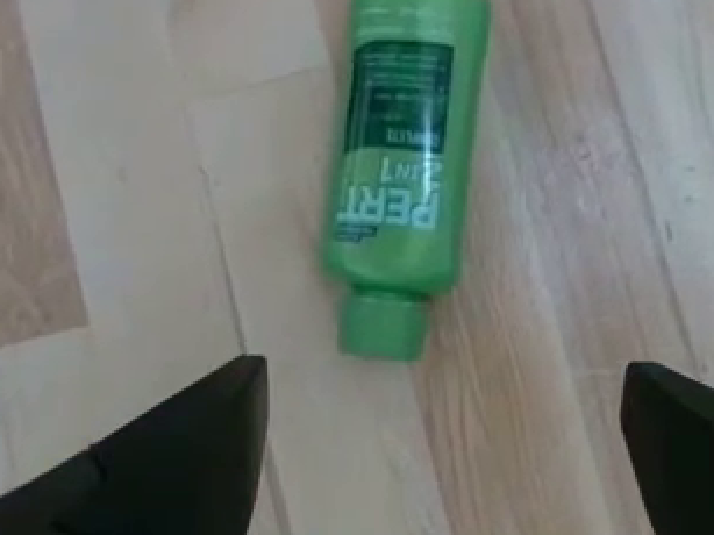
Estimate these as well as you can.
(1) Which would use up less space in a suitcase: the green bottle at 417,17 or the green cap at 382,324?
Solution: The green cap
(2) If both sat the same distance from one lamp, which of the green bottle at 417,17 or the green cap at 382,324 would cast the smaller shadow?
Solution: The green cap
